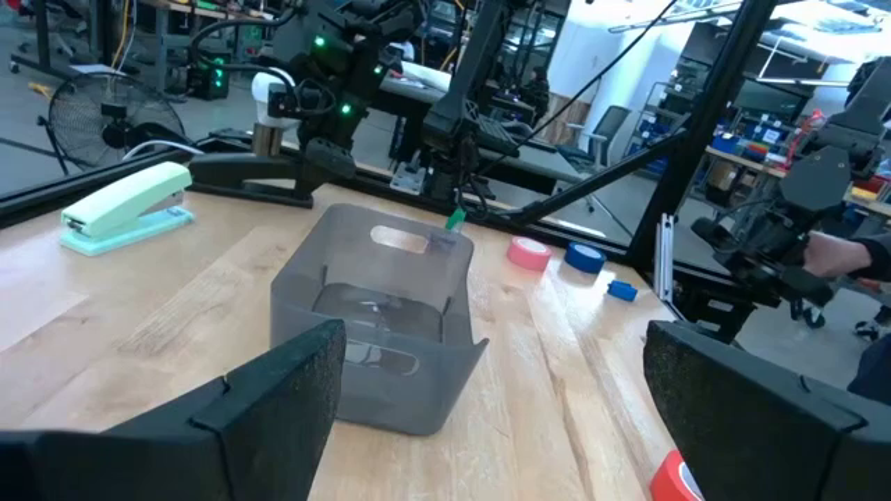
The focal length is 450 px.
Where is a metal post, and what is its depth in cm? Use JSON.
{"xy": [713, 106], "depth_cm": 67.3}
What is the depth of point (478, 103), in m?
0.712
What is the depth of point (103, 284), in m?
0.351
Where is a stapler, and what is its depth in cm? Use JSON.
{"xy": [131, 210], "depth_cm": 40.2}
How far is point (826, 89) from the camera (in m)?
3.705
